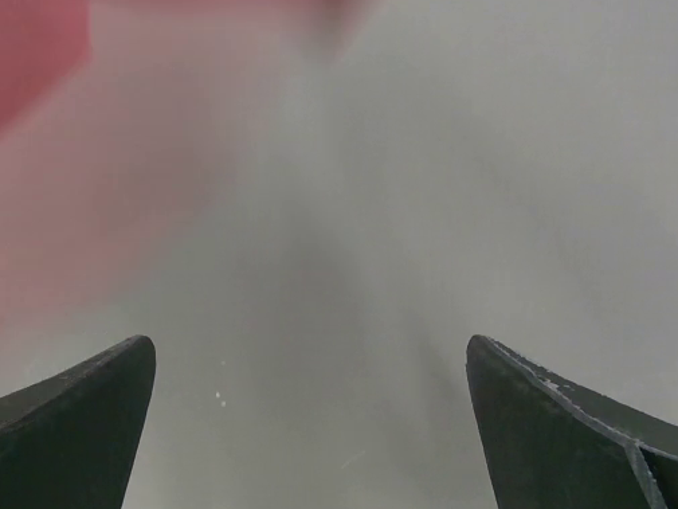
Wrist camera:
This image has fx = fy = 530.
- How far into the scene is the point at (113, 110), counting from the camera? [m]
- ~0.323 m
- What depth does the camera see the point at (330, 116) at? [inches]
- ~11.0 in
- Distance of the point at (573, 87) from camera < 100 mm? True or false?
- false
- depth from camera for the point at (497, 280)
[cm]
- ~22.8 cm
